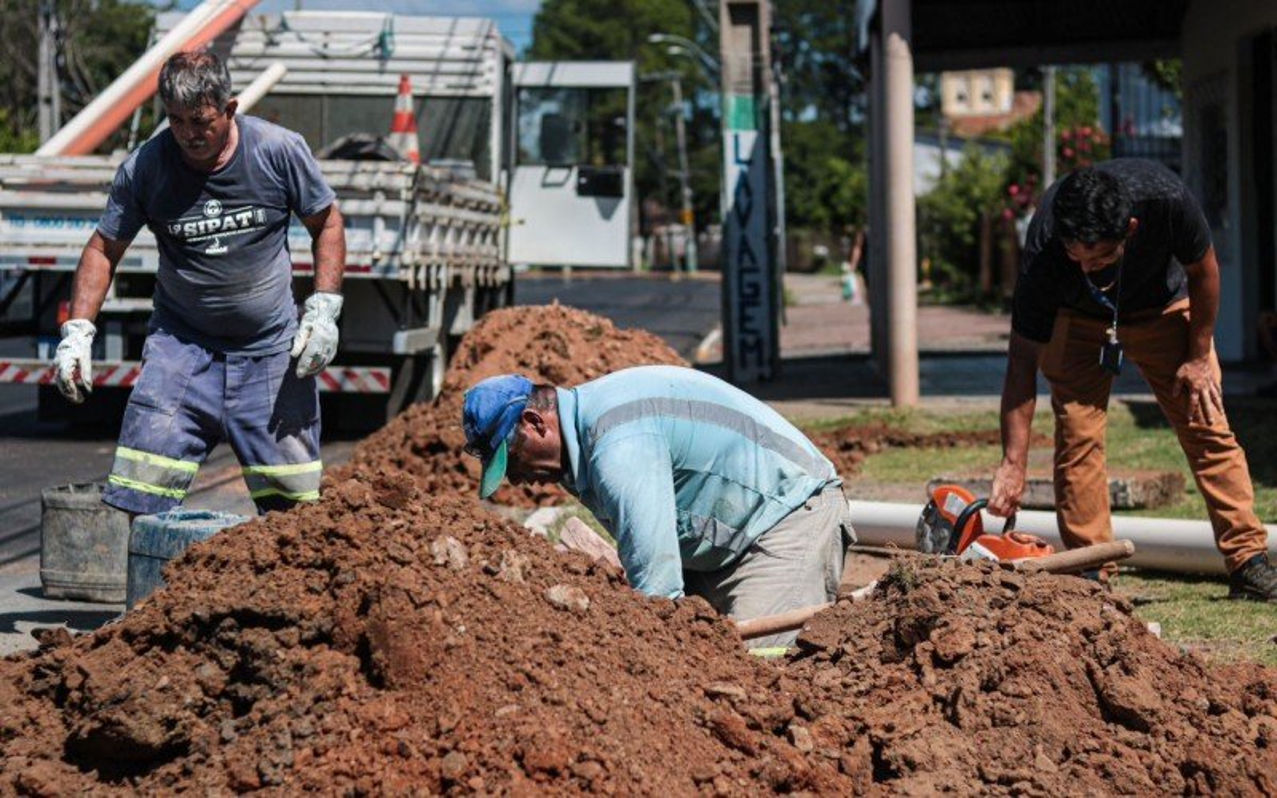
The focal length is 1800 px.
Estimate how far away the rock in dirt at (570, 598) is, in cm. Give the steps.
Endpoints: (545, 593), (589, 602)
True size ≈ 12.0 cm
Apparent size = √((589 - 545)² + (602 - 593)²) = 45 px
Depth = focal length · true size / apparent size = 1800 · 12.0 / 45 = 480.0 cm
